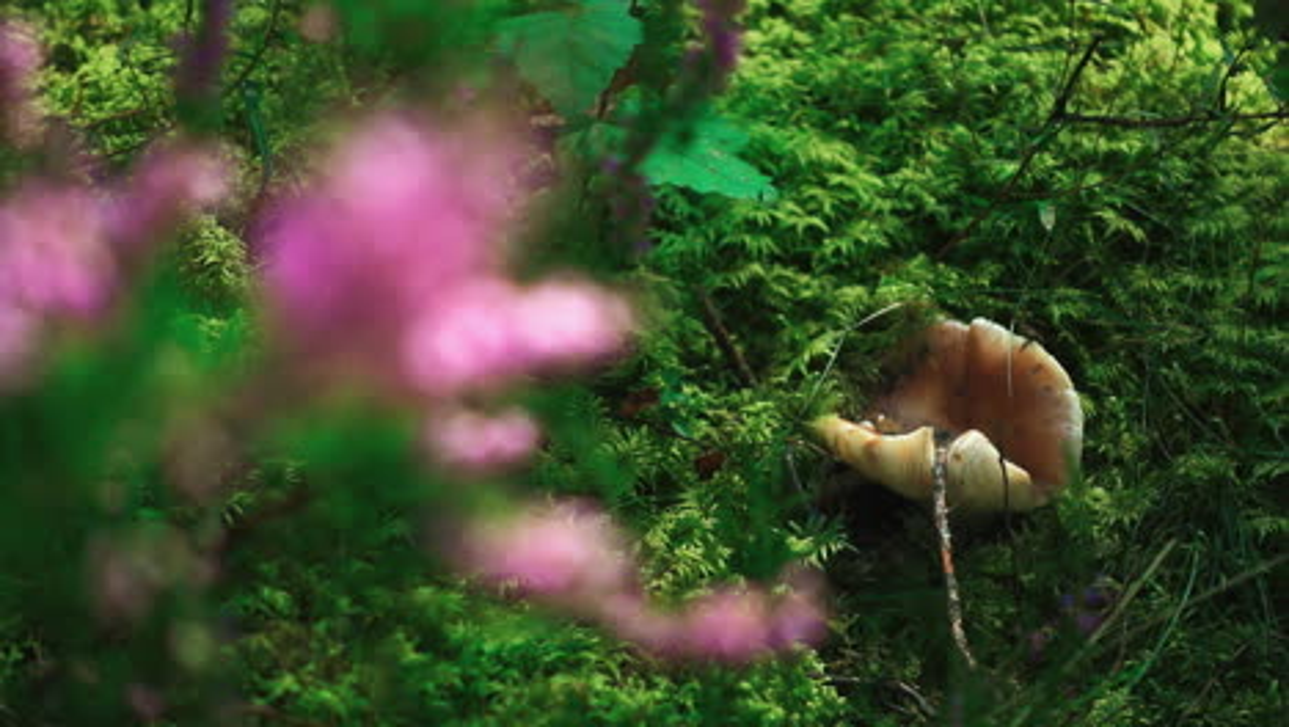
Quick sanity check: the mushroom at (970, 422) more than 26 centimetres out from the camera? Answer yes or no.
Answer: yes
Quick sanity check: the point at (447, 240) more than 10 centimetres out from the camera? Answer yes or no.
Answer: yes
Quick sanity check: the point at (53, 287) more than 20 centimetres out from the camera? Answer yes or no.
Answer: yes
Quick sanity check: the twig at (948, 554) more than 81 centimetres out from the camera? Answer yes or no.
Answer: no
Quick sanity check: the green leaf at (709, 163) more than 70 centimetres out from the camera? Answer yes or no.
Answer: no
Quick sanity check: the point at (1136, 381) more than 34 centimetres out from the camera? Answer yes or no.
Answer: yes
